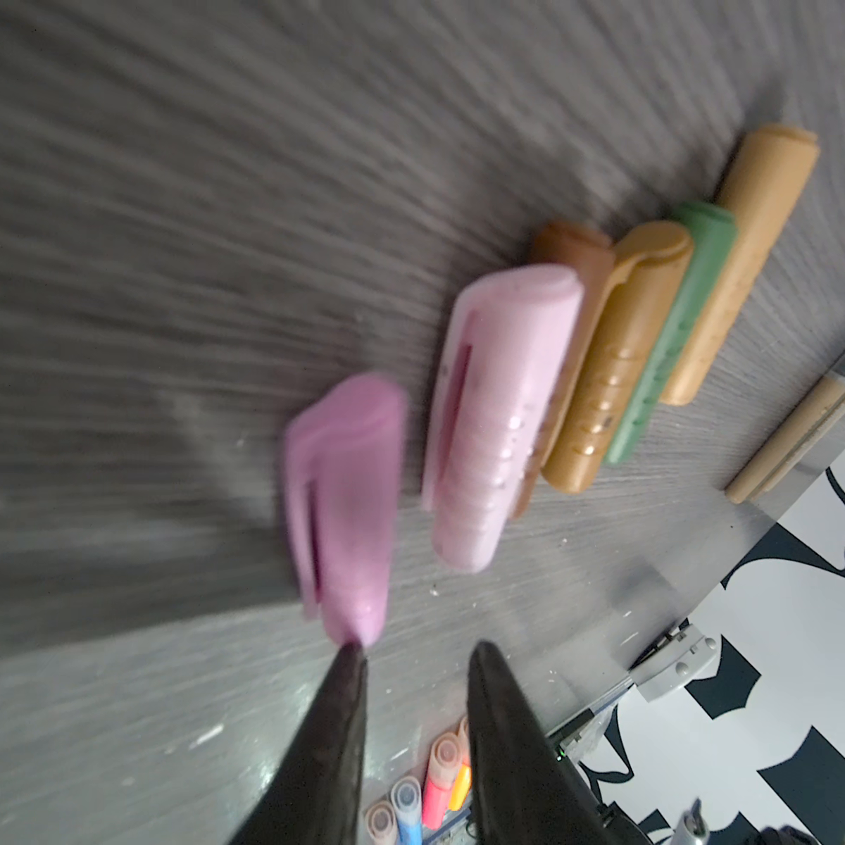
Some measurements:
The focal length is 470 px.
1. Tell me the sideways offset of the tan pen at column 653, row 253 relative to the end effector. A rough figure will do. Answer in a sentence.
The left/right gap between the gripper fingers and the tan pen at column 653, row 253 measures 0.04 m to the right.
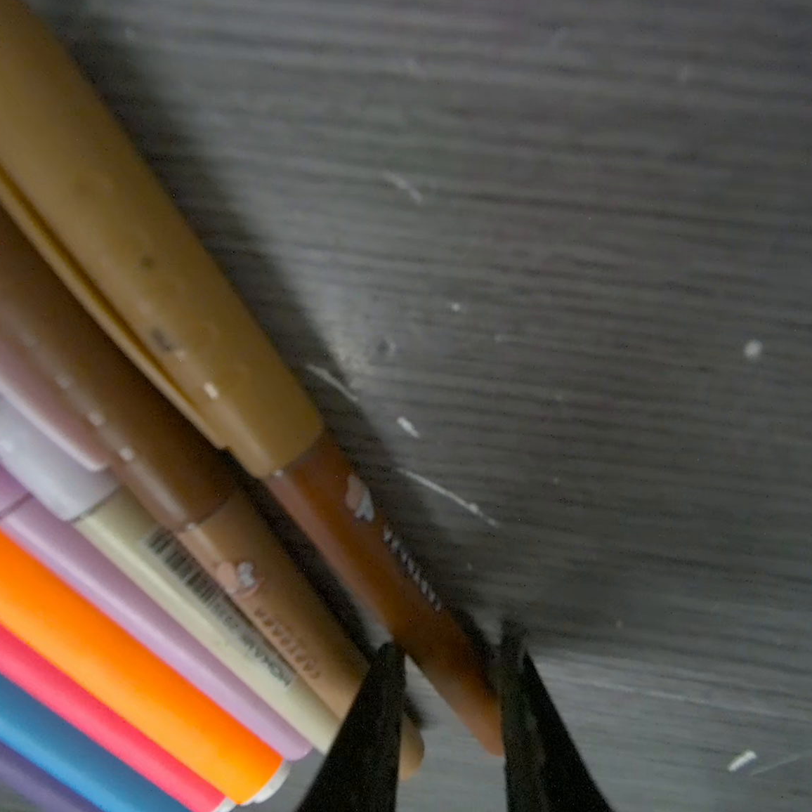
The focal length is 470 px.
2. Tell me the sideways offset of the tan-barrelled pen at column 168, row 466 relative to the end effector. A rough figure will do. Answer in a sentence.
The left/right gap between the gripper fingers and the tan-barrelled pen at column 168, row 466 measures 0.04 m to the left.
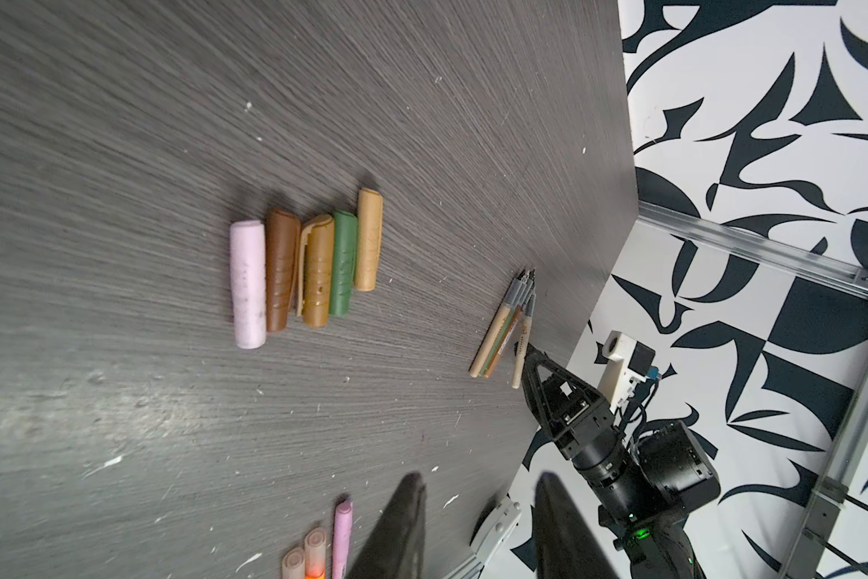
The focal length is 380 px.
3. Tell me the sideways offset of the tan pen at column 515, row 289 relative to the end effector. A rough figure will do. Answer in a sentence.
The left/right gap between the gripper fingers and the tan pen at column 515, row 289 measures 0.05 m to the right.
